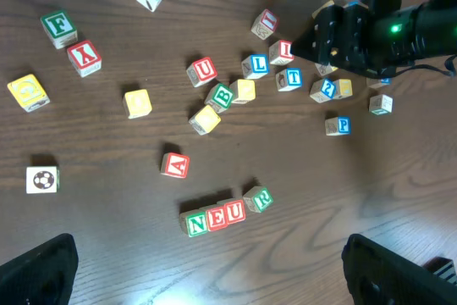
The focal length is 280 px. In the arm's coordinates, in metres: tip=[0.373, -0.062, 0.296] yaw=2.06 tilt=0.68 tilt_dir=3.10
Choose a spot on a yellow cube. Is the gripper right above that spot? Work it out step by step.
Yellow cube: at (136, 102)
Spot straight below the gripper: (120, 201)
Error right in the image ~ 0.010 m
Error up in the image ~ 0.128 m
Image right, in the arm's axes = (cos(yaw), sin(yaw)) = (cos(2.06), sin(2.06)) = (-0.470, 0.883)
Image up, in the arm's axes = (-sin(yaw), cos(yaw)) = (-0.883, -0.470)
Move = error right * image right + error up * image up = 0.010 * (-0.470, 0.883) + 0.128 * (-0.883, -0.470) = (-0.118, -0.051) m
Goal = tip + move = (0.373, -0.062) + (-0.118, -0.051) = (0.255, -0.113) m
Length of the move = sqrt((-0.118)**2 + (-0.051)**2) = 0.129 m
Lined up (within 0.02 m)? 0.129 >= 0.02, so no
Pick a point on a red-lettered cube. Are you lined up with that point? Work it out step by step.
Red-lettered cube: at (84, 56)
Spot straight below the gripper: (120, 201)
Error right in the image ~ -0.056 m
Error up in the image ~ 0.179 m
Image right, in the arm's axes = (cos(yaw), sin(yaw)) = (cos(2.06), sin(2.06)) = (-0.470, 0.883)
Image up, in the arm's axes = (-sin(yaw), cos(yaw)) = (-0.883, -0.470)
Move = error right * image right + error up * image up = -0.056 * (-0.470, 0.883) + 0.179 * (-0.883, -0.470) = (-0.132, -0.134) m
Goal = tip + move = (0.373, -0.062) + (-0.132, -0.134) = (0.241, -0.196) m
Length of the move = sqrt((-0.132)**2 + (-0.134)**2) = 0.188 m
Lined up (within 0.02 m)? 0.188 >= 0.02, so no
